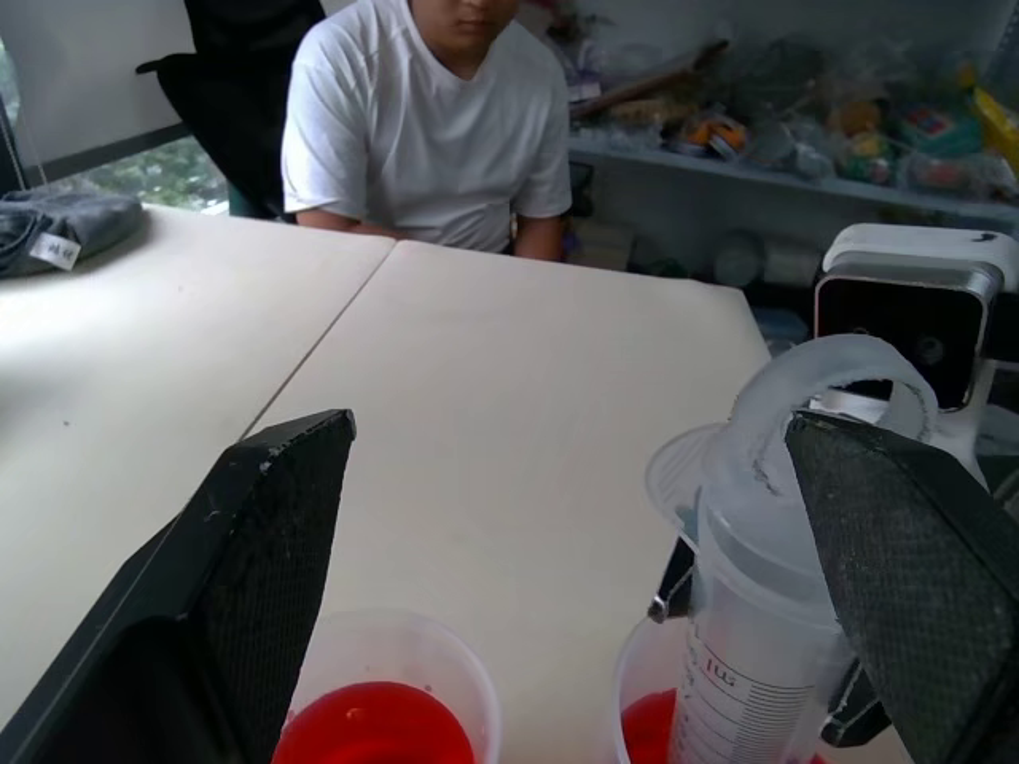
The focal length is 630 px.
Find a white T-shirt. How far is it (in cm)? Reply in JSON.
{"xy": [432, 129], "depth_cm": 94.0}
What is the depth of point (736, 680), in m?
0.16
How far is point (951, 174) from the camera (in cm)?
133.8
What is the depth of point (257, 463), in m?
0.07
